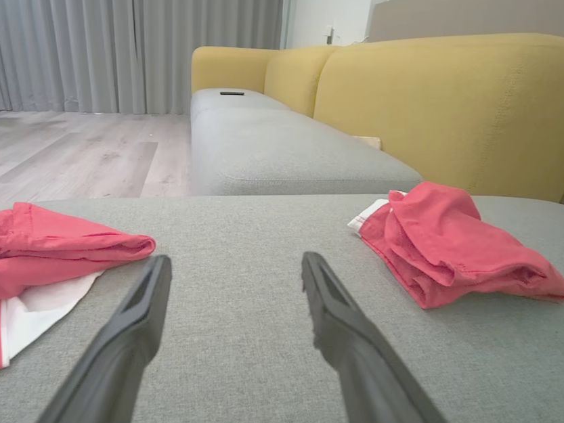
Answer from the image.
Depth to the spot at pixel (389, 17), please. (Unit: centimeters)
177.9cm.

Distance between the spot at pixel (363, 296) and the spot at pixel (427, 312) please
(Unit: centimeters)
5.6cm.

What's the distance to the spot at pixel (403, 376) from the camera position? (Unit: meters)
0.064m.

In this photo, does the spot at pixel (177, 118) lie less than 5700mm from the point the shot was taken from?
Yes.

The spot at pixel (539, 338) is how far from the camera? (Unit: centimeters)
30.2cm.

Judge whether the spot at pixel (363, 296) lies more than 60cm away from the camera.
No.

